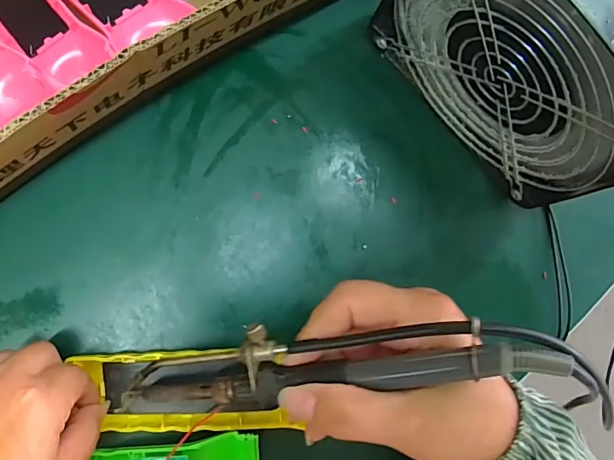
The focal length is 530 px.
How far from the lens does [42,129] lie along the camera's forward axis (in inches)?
8.84

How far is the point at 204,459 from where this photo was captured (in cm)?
27.2

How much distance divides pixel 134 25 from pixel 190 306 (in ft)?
0.56

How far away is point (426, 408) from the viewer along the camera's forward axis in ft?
0.67

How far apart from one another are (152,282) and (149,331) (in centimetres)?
2.8

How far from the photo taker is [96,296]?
0.28 meters

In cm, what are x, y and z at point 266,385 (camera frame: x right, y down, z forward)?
(-1.7, 6.6, 21.9)

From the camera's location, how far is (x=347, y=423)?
0.654ft

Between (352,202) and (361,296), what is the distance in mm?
110

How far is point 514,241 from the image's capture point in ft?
1.12

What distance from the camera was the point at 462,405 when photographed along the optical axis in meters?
0.21

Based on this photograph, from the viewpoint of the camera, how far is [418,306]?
211mm

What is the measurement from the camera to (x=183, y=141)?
0.983 feet

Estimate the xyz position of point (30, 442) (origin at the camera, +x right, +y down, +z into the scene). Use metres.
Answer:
(-0.110, 0.085, 0.178)

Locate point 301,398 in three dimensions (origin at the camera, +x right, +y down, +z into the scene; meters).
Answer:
(-0.001, 0.068, 0.207)

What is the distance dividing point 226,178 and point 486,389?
0.594 ft
